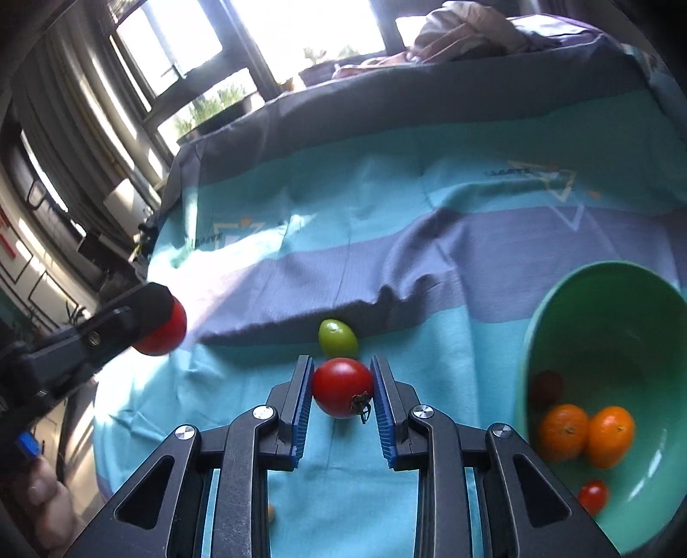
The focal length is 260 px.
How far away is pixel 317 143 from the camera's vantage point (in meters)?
0.452

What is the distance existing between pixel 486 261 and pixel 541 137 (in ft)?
1.123

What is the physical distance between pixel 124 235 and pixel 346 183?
48.18 inches

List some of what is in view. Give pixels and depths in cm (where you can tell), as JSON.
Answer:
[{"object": "small cherry tomato", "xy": [593, 495]}, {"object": "dark red fruit", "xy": [546, 388], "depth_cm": 14.6}, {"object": "green tomato", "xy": [337, 338], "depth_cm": 23.5}]

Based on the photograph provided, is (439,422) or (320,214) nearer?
(439,422)

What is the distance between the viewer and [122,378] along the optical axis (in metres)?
0.340

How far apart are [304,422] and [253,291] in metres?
0.290

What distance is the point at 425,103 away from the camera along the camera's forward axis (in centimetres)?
38.5

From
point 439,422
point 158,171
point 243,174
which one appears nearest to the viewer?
point 439,422

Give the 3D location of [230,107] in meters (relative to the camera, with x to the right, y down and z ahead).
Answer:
(-0.534, -0.893, 0.944)

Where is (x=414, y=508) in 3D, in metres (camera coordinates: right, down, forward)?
(0.052, 0.154, 0.139)

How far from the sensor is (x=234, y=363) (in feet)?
0.933

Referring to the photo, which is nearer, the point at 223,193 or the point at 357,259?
the point at 357,259

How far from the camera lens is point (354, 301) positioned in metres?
0.251

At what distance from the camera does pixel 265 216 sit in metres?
0.481

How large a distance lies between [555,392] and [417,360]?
0.403 feet

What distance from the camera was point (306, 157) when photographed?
0.460 meters

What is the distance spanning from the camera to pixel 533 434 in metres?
0.133
